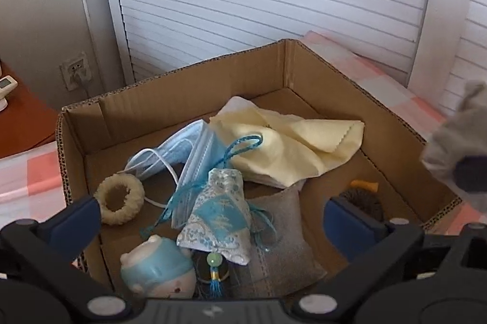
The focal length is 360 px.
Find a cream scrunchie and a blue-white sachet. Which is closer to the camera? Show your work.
Cream scrunchie: at (120, 200), depth: about 28.4 cm
Blue-white sachet: at (219, 216), depth: about 22.6 cm
Compare the depths: 22.6 < 28.4
Closer: blue-white sachet
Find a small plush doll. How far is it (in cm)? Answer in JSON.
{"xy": [159, 271], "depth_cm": 19.6}
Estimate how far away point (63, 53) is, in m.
0.889
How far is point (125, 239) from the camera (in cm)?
26.1
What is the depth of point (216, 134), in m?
0.287
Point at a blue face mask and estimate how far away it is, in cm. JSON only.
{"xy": [187, 153], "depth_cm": 27.8}
